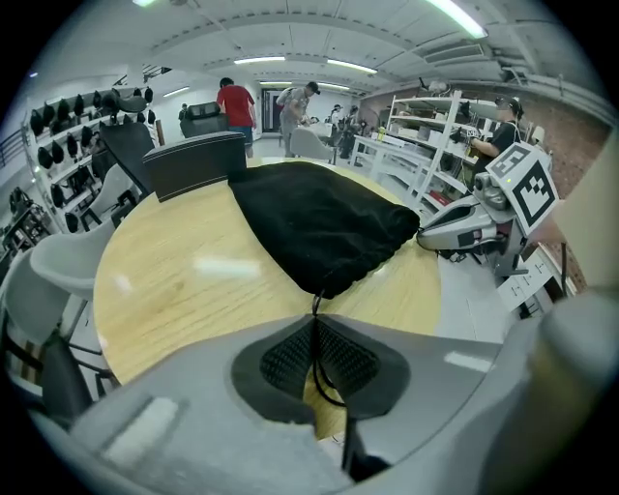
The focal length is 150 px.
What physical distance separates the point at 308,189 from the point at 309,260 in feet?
0.52

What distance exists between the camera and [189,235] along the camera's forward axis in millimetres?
159

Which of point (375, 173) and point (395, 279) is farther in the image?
point (375, 173)

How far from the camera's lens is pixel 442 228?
6.16 inches

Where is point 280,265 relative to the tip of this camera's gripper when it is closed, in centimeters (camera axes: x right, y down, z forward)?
(-3.9, -3.1, 3.4)

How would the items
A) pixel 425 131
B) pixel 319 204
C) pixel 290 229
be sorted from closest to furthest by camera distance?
pixel 290 229, pixel 319 204, pixel 425 131

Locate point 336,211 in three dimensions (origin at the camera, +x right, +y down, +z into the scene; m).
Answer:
(0.036, -0.048, 0.211)

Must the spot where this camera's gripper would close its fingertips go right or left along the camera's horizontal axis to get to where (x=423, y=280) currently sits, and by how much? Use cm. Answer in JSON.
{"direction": "right", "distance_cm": 12.4}

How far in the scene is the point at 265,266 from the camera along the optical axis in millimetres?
142

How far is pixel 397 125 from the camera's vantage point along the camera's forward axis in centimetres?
262.0

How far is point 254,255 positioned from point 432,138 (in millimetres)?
3201

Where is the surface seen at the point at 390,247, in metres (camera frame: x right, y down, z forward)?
(0.097, 0.005, 0.169)

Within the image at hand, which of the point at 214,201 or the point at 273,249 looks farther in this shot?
the point at 214,201

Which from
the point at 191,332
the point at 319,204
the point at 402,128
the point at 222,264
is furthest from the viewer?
the point at 402,128

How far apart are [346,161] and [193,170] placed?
13.904 feet

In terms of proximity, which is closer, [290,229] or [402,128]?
[290,229]

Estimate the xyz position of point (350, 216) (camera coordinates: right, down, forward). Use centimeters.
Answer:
(5.5, -3.9, 20.2)

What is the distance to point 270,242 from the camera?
0.16m

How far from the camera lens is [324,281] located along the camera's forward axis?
0.412 feet

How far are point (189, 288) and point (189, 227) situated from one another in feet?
0.34

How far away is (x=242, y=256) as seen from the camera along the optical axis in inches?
5.78

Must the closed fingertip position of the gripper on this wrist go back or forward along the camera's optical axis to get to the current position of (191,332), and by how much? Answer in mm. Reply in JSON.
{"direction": "back", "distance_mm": 23}

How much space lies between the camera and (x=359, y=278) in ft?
0.46

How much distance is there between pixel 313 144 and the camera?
122.0cm

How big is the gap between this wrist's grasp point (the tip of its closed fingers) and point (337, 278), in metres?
0.03

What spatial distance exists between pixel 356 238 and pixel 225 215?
18.6 centimetres

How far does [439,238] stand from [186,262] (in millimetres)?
307
